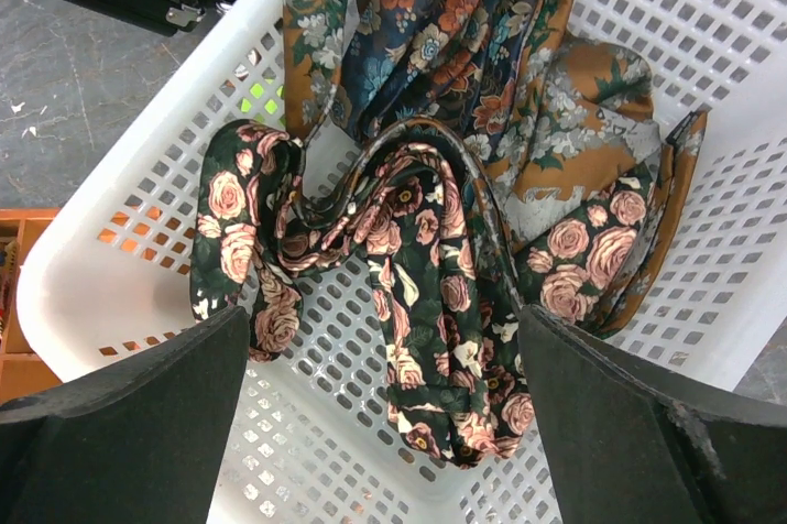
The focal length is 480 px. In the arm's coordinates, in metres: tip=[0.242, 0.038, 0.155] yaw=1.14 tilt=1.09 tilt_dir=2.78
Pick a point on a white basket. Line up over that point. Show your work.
White basket: at (747, 55)
Spot straight below the gripper: (408, 331)
Offset right in the picture ≈ 0.177 m
Offset up in the picture ≈ 0.139 m
Picture right, in the arm's axes = (cos(yaw), sin(yaw)) = (cos(1.14), sin(1.14)) = (0.418, 0.909)
Picture up, in the arm's axes = (-sin(yaw), cos(yaw)) = (-0.909, 0.418)
Move = offset right · picture right + offset up · picture up = 0.177 · (0.418, 0.909) + 0.139 · (-0.909, 0.418) = (-0.052, 0.219) m
New position = tip + move = (0.242, 0.038) + (-0.052, 0.219) = (0.190, 0.257) m
Length of the move = √((-0.052)² + 0.219²) = 0.225 m
Lined up before moving (within 0.02 m)? 0.225 ≥ 0.02, so no
